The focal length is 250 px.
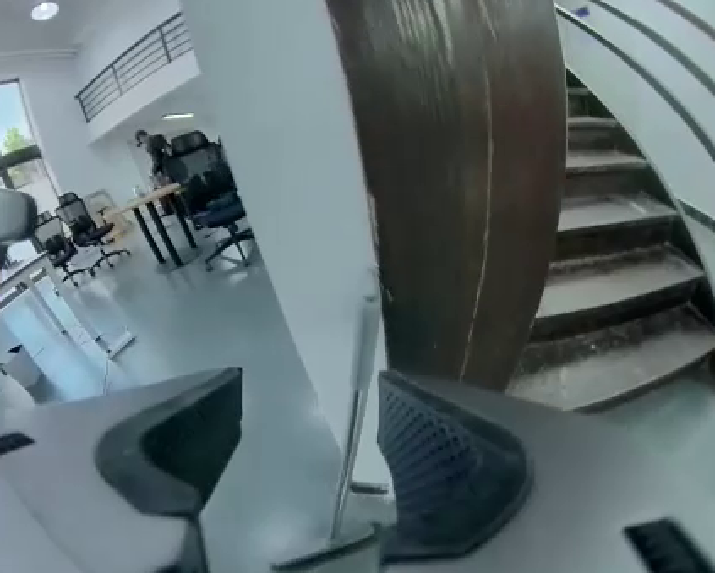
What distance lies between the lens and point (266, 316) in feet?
4.55

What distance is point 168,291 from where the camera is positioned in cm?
172.6

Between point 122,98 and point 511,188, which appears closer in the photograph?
point 511,188

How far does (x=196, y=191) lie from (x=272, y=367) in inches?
66.48

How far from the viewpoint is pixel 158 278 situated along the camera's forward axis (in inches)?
75.68

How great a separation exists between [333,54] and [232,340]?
4.607 feet

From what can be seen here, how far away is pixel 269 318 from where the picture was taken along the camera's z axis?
1378 mm

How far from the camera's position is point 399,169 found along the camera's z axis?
0.496ft

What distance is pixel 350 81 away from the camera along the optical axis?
4.66 inches

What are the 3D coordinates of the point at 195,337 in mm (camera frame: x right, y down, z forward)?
(-933, 327, 1310)

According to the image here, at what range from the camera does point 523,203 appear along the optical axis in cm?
16.0

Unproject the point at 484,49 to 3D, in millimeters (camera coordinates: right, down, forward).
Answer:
(80, -129, 104)

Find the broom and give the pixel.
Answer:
(354, 403)

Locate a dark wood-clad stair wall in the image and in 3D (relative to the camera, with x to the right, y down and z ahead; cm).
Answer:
(438, 95), at (5.1, -10.7, 12.3)

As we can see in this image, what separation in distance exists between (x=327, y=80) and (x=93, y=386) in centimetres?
187.5

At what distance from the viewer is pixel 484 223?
0.560 feet

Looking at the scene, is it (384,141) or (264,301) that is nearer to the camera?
(384,141)

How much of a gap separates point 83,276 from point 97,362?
2.43 meters

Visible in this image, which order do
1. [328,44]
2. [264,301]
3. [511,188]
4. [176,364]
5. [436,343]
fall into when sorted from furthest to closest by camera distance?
[264,301]
[176,364]
[436,343]
[511,188]
[328,44]
